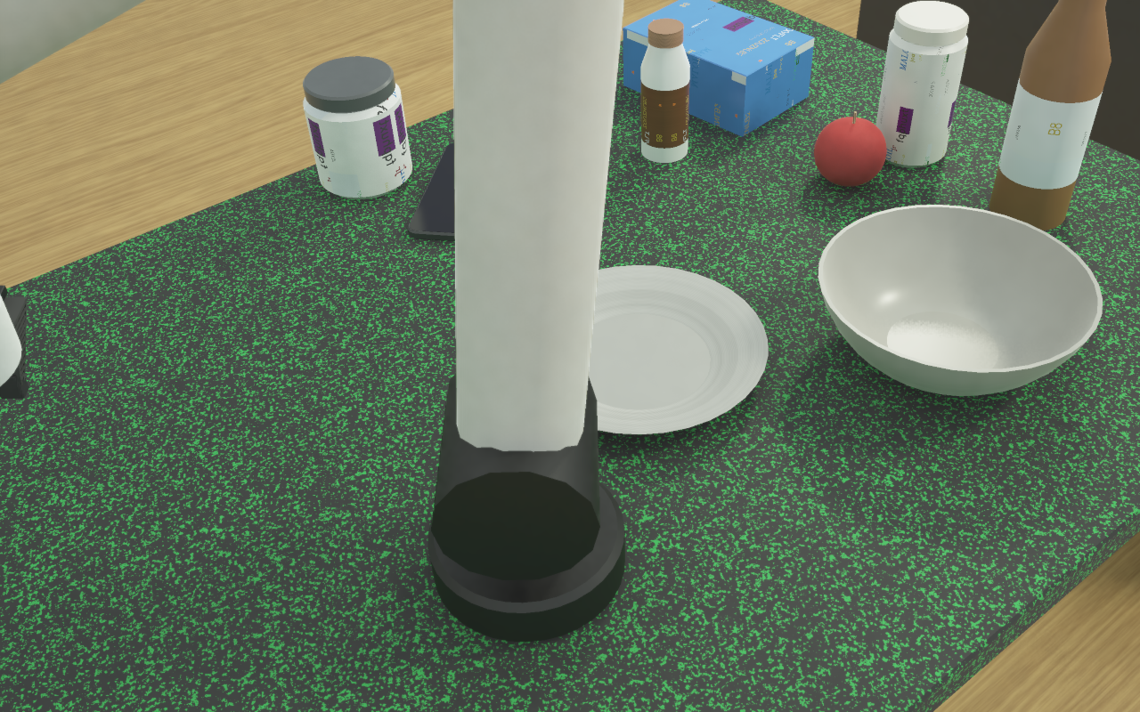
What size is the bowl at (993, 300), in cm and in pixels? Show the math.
True size ≈ 18.0 cm
Edges: (824, 300), (1102, 300)
Size in pixels = 1102 − 824 = 278 px
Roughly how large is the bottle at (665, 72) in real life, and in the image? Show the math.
True size ≈ 12.5 cm
Edges: (665, 19), (665, 162)
Size in pixels = 162 − 19 = 143 px
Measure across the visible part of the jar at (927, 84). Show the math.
True size ≈ 6.2 cm
Edges: (883, 76), (958, 91)
Size in pixels = √((958 − 883)² + (91 − 76)²) = 76 px
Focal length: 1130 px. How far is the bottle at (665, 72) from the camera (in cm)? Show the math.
Distance = focal length × true size ÷ size in pixels = 1130 × 12.5 ÷ 143 = 98.8 cm
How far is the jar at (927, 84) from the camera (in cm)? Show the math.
Distance = focal length × true size ÷ size in pixels = 1130 × 6.2 ÷ 76 = 92.2 cm
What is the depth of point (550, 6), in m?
0.416
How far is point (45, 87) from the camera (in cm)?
251.2
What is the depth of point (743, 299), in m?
0.834
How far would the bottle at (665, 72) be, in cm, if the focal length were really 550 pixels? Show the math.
Distance = focal length × true size ÷ size in pixels = 550 × 12.5 ÷ 143 = 48.1 cm
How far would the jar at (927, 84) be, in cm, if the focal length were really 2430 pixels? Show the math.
Distance = focal length × true size ÷ size in pixels = 2430 × 6.2 ÷ 76 = 198.2 cm
